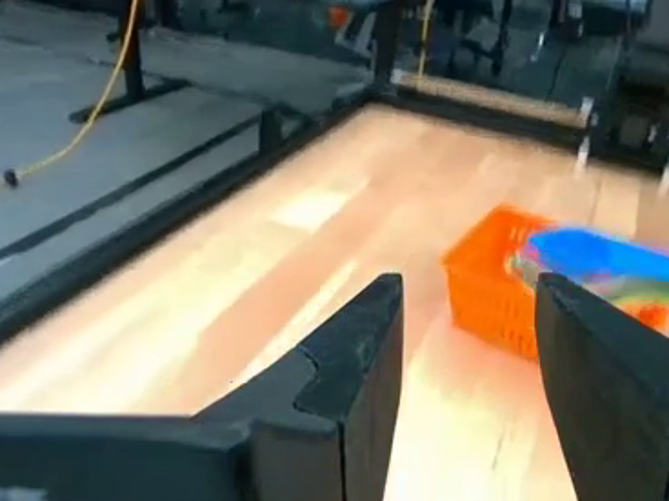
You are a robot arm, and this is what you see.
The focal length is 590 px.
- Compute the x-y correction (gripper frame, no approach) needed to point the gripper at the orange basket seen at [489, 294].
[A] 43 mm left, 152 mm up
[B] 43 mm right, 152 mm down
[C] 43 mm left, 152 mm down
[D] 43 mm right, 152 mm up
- B
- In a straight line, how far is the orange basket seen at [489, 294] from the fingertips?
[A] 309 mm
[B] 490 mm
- A
